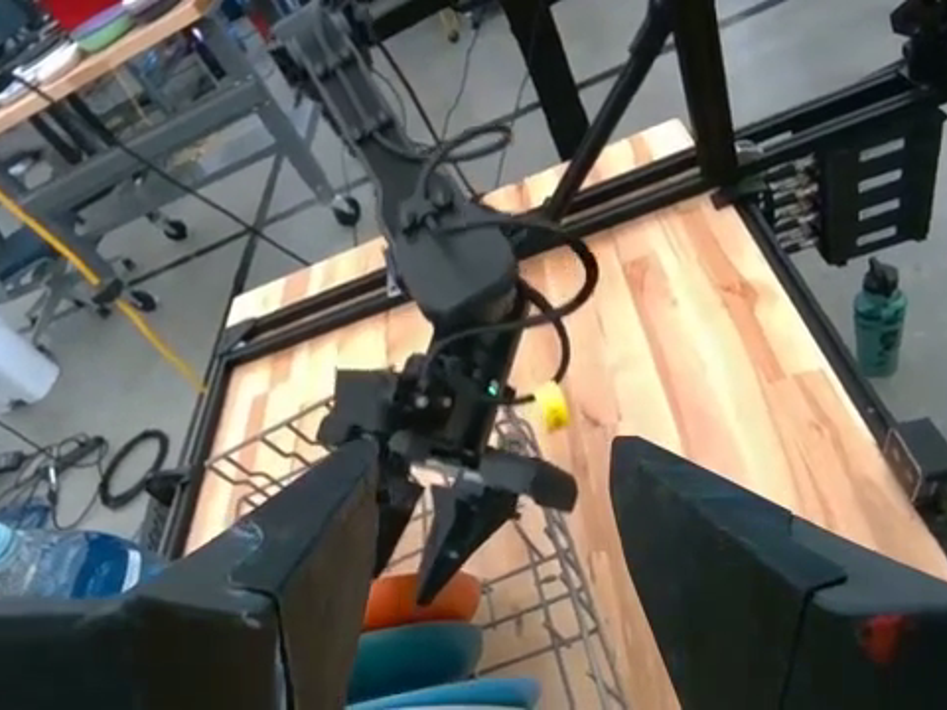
Question: Euclidean distance, fingertips → the blue plate at pixel (417, 657)? Answer in a sentence.
Answer: Right now, the blue plate at pixel (417, 657) is 12.9 inches from the gripper tips.

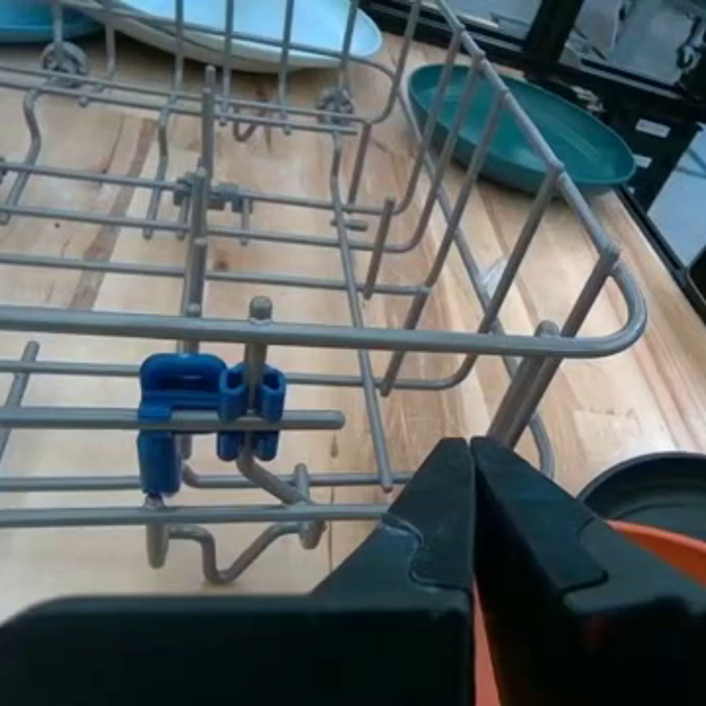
Question: Euclidean distance, fingertips → the black plate at pixel (699, 497)? Answer in a sentence.
Answer: Right now, the black plate at pixel (699, 497) is 8.3 inches from the gripper tips.

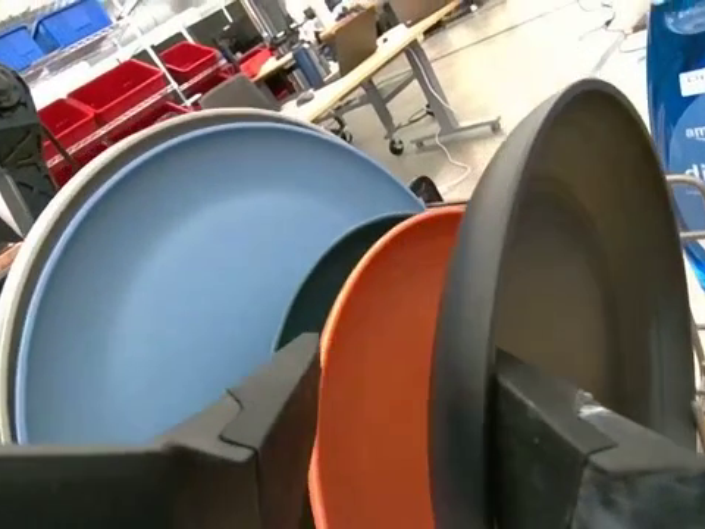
Question: Euclidean distance, fingertips → the orange plate at pixel (369, 484)? Answer in a sentence.
Answer: Right now, the orange plate at pixel (369, 484) is 3.3 inches from the gripper tips.

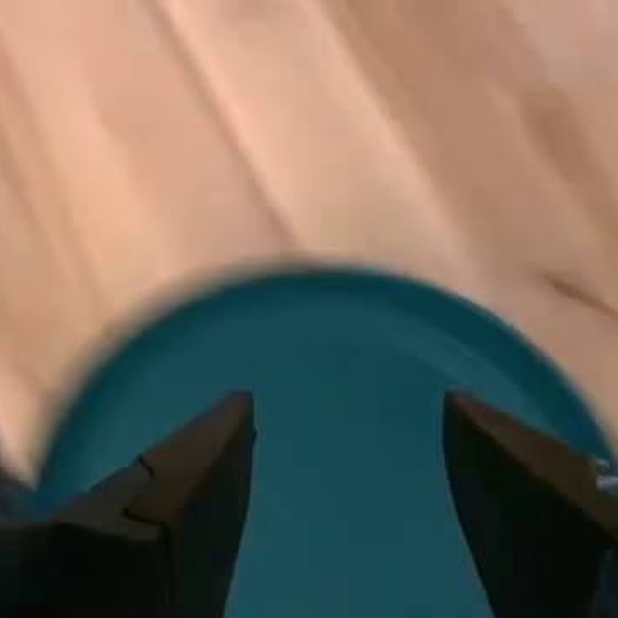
Question: Euclidean distance, fingertips → the dark teal plate at pixel (349, 345)? Answer in a sentence.
Answer: Right now, the dark teal plate at pixel (349, 345) is 3.4 inches from the gripper tips.

